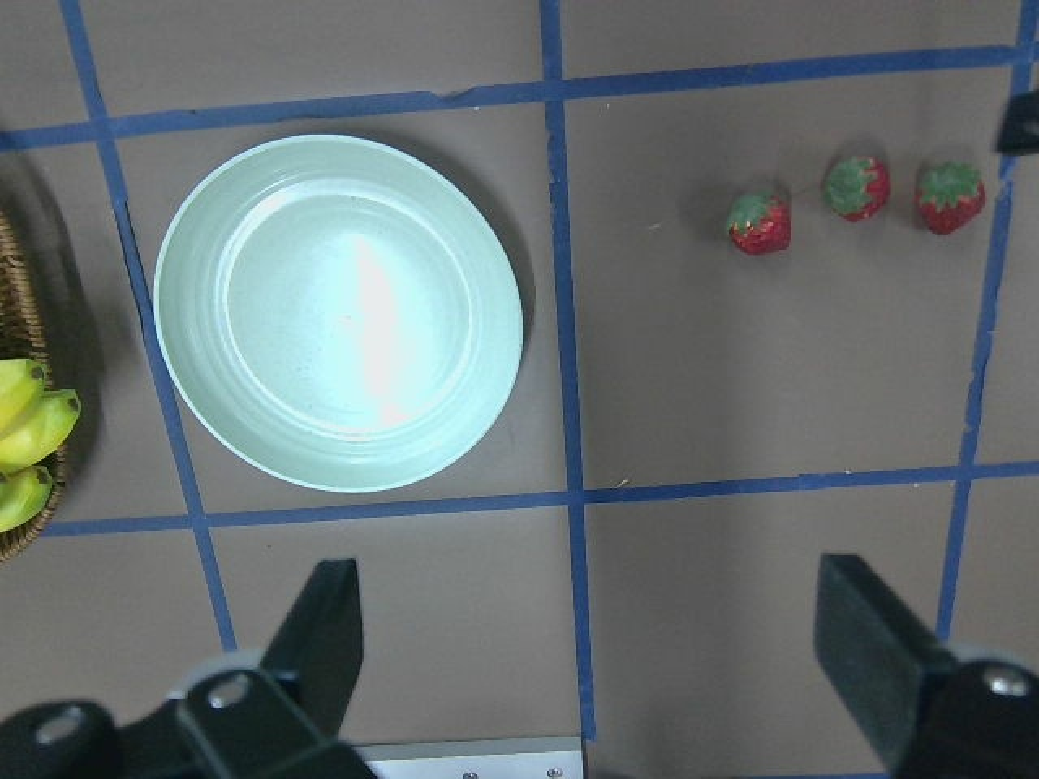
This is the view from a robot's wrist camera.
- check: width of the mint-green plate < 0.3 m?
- Yep
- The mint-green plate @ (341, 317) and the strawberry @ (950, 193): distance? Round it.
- 0.32 m
